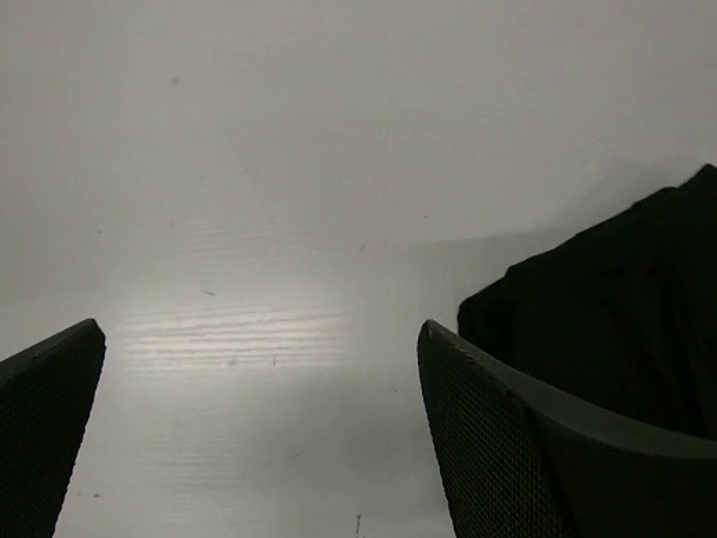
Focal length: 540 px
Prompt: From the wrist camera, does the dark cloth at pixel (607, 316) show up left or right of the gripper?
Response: Right

